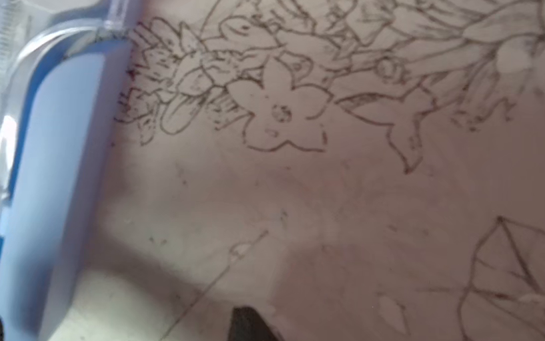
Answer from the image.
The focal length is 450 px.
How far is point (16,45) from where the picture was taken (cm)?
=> 8.0 cm
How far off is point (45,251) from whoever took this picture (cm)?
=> 9.2 cm
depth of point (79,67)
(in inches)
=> 3.2 in
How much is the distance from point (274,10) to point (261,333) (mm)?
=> 61 mm
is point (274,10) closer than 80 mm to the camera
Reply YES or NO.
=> NO
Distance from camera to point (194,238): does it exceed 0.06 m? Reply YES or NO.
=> YES
